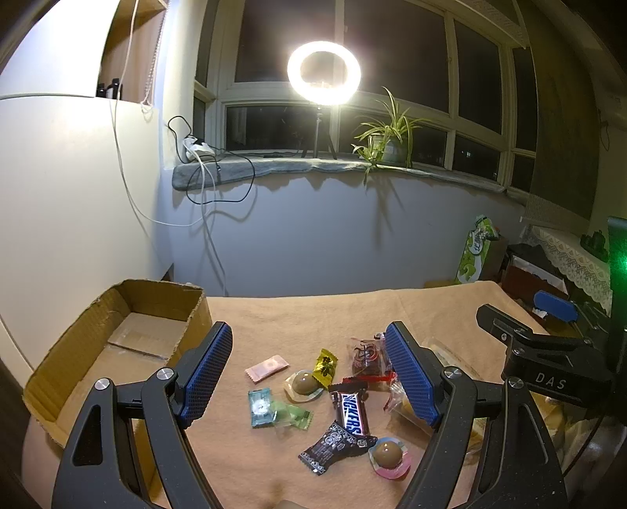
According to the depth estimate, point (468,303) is 373 mm from the camera.
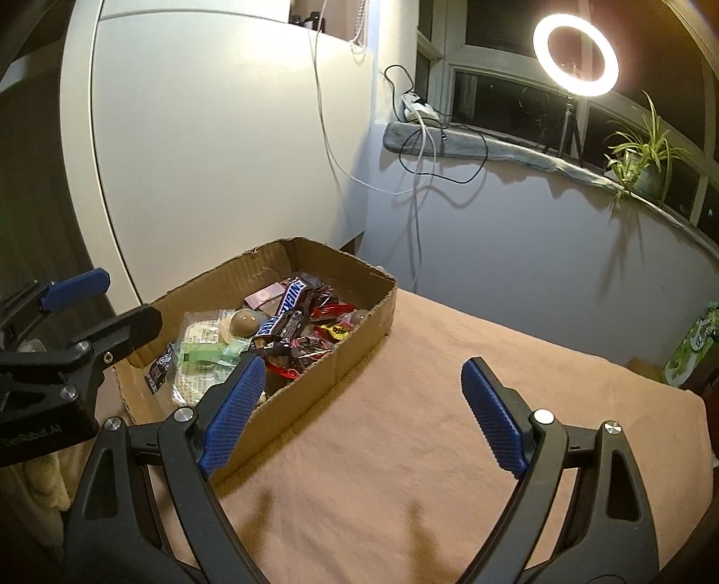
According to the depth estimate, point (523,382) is 242 mm from the camera.
